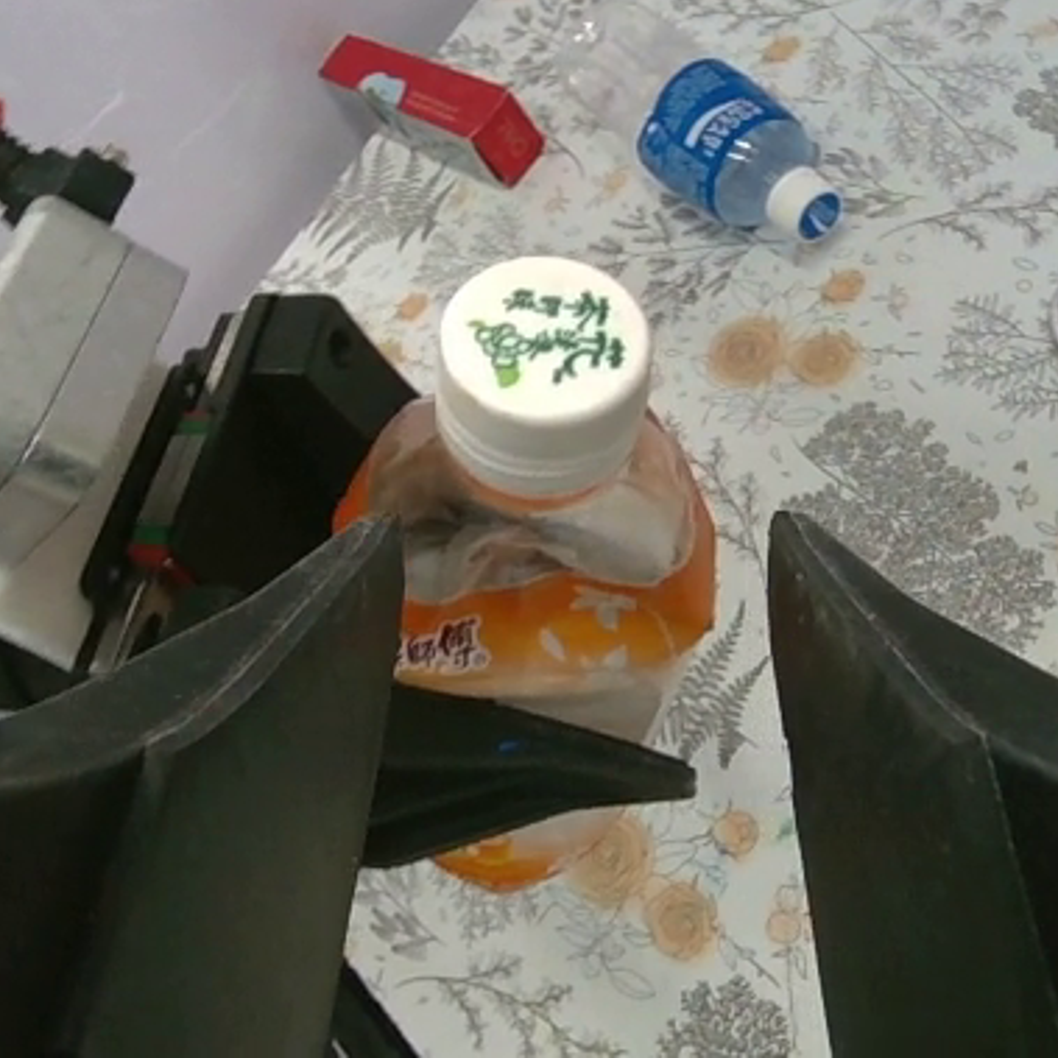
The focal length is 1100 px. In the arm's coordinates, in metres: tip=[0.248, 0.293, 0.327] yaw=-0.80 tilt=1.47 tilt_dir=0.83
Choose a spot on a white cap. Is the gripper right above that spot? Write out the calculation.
White cap: pixel (545, 344)
Where the gripper would land: (1031, 888)
Error right in the image ≈ 0.003 m
Error up in the image ≈ 0.022 m
Image right, in the arm's axes = (cos(yaw), sin(yaw)) = (cos(-0.80), sin(-0.80)) = (0.697, -0.717)
Image up, in the arm's axes = (-sin(yaw), cos(yaw)) = (0.717, 0.697)
Move = error right · image right + error up · image up = 0.003 · (0.697, -0.717) + 0.022 · (0.717, 0.697) = (0.018, 0.013) m
Target = tip + move = (0.248, 0.293) + (0.018, 0.013) = (0.266, 0.306) m
Distance to move = √(0.018² + 0.013²) = 0.022 m
Lined up (within 0.02 m)? 0.022 ≥ 0.02, so no
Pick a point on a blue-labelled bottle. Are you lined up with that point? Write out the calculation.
Blue-labelled bottle: pixel (724, 149)
Where the gripper would land: (1031, 888)
Error right in the image ≈ -0.063 m
Error up in the image ≈ 0.323 m
Image right, in the arm's axes = (cos(yaw), sin(yaw)) = (cos(-0.80), sin(-0.80)) = (0.697, -0.717)
Image up, in the arm's axes = (-sin(yaw), cos(yaw)) = (0.717, 0.697)
Move = error right · image right + error up · image up = -0.063 · (0.697, -0.717) + 0.323 · (0.717, 0.697) = (0.188, 0.270) m
Target = tip + move = (0.248, 0.293) + (0.188, 0.270) = (0.436, 0.563) m
Distance to move = √(0.188² + 0.270²) = 0.329 m
Lined up (within 0.02 m)? 0.329 ≥ 0.02, so no
